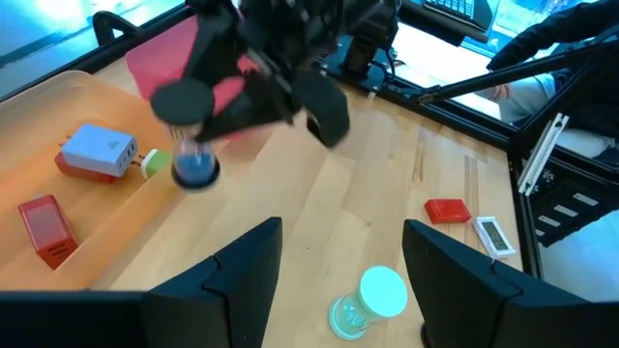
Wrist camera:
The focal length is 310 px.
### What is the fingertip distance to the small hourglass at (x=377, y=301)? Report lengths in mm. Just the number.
183

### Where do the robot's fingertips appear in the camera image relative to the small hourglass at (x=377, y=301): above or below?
above

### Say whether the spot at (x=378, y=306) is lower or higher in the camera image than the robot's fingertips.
lower

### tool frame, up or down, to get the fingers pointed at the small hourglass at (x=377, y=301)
down

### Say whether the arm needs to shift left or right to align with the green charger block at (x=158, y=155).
left

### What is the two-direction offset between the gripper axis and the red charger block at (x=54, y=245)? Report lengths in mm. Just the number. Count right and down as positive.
(-242, 97)

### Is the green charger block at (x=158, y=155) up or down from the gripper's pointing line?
down

